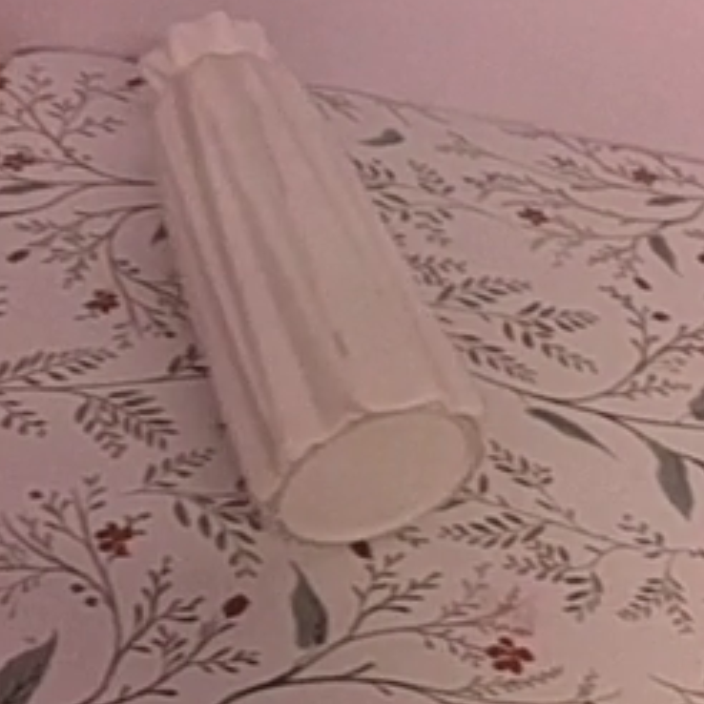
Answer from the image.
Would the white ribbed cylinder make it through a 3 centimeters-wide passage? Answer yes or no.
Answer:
no
